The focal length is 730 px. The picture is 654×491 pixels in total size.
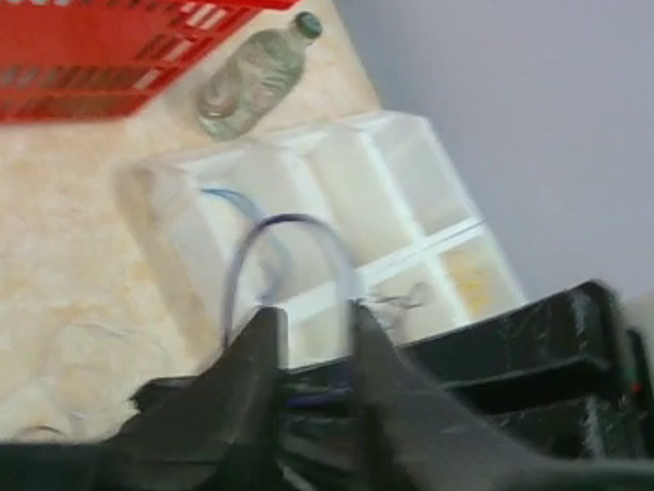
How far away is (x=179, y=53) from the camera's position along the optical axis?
1.933 feet

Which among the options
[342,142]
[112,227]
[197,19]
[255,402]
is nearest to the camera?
[255,402]

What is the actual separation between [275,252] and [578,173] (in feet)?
1.280

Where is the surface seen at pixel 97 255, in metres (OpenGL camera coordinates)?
(-0.196, -0.009, -0.614)

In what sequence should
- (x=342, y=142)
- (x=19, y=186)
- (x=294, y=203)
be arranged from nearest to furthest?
(x=19, y=186)
(x=294, y=203)
(x=342, y=142)

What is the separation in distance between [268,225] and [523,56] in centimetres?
40.4

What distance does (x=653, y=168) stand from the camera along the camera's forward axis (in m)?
0.808

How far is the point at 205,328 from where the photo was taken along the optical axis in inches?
25.65

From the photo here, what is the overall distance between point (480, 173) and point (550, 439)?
2.687ft

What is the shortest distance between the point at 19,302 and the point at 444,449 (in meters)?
0.539

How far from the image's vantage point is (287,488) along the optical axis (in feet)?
0.659

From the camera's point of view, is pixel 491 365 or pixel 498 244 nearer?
pixel 491 365

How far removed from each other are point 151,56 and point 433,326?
393 millimetres

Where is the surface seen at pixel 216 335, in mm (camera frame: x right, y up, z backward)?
(-100, -81, -655)

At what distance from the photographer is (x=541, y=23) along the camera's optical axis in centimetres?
86.6

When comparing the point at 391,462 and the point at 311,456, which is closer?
the point at 391,462

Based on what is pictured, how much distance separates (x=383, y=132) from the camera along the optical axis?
2.926 ft

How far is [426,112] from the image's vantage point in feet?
3.288

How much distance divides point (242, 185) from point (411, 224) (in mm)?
183

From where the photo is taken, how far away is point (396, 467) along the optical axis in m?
0.071

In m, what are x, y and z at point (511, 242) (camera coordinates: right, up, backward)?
(0.238, 0.004, -0.943)

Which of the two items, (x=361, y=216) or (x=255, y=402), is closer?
(x=255, y=402)

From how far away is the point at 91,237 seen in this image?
2.024 feet
